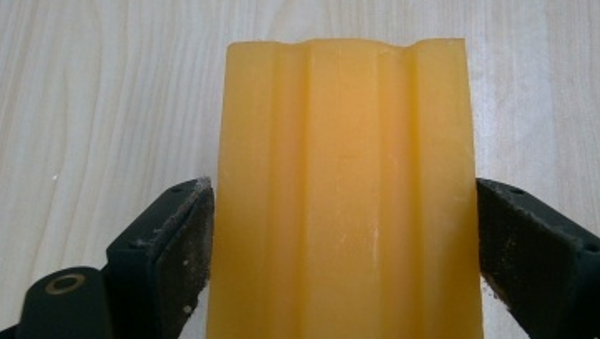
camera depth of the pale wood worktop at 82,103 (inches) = 8
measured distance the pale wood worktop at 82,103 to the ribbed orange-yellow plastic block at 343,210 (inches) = 8
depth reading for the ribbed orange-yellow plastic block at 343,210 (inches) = 3
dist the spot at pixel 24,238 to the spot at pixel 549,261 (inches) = 9
